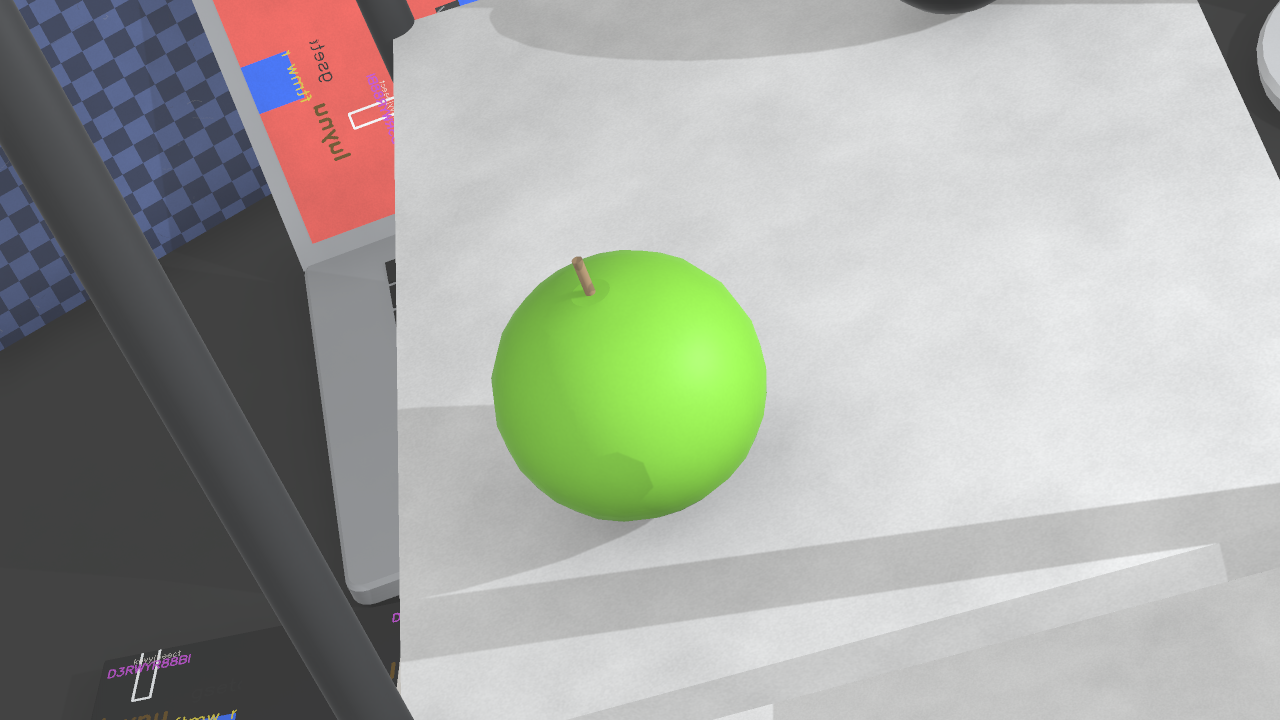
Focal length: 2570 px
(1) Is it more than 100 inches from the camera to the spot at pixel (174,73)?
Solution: No.
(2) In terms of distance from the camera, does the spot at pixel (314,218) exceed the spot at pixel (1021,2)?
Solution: Yes.
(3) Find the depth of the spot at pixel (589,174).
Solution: 28.9 inches.
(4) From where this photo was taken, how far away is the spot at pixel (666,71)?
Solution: 29.9 inches.
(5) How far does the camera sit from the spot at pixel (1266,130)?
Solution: 43.3 inches.
